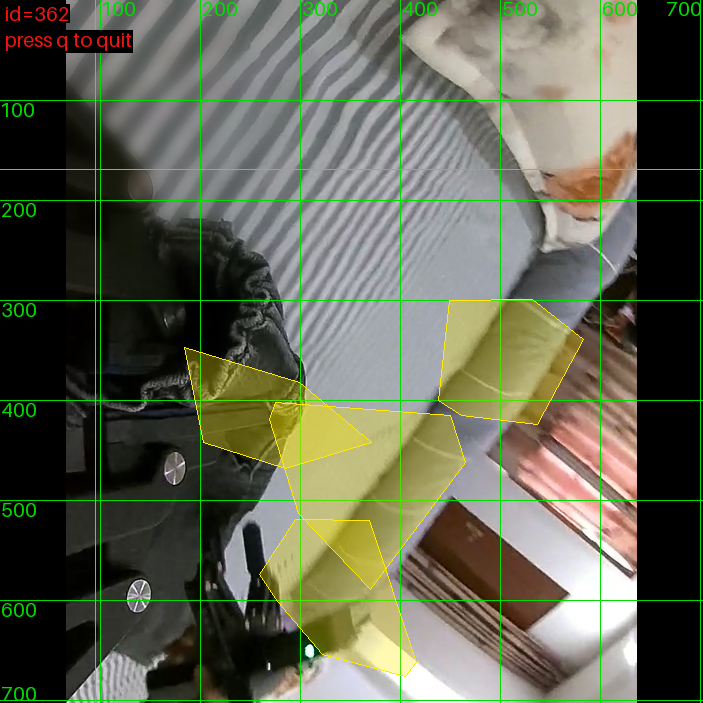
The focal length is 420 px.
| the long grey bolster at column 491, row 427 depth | 90.9 cm |
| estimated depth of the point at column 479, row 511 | 348.3 cm |
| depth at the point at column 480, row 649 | 325.2 cm |
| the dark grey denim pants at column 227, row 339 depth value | 10.0 cm |
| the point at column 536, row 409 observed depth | 317.4 cm |
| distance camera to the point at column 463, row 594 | 340.9 cm |
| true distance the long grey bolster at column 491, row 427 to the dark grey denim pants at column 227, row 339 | 89.9 cm |
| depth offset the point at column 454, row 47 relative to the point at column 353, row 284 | -17.5 cm |
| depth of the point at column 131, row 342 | 7.5 cm |
